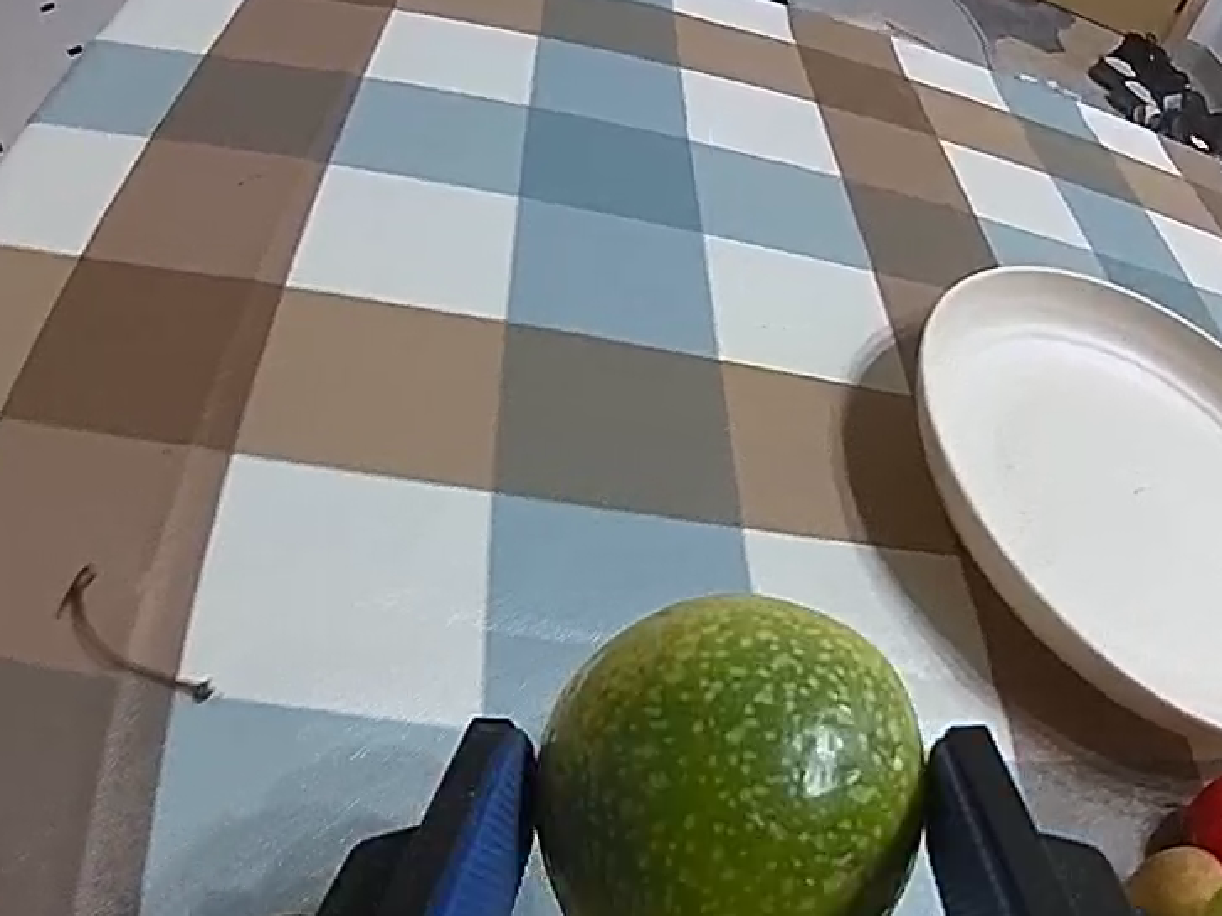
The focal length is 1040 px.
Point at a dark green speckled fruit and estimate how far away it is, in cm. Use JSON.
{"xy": [733, 824], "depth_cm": 10.1}
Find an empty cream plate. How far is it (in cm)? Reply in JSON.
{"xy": [1145, 505], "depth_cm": 33.2}
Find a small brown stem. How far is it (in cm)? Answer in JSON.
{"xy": [110, 658], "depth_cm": 18.6}
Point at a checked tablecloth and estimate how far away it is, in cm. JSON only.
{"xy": [456, 236], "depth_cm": 31.0}
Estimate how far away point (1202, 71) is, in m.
2.34
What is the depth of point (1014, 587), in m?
0.26
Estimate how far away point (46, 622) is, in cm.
18.4
